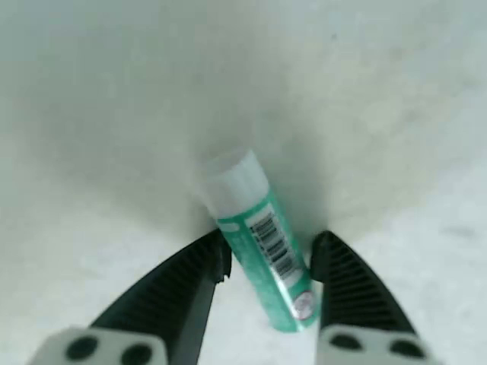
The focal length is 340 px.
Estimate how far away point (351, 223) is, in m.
0.14
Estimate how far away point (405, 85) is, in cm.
11.8
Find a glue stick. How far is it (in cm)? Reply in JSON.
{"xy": [255, 220], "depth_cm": 12.3}
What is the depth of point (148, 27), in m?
0.11
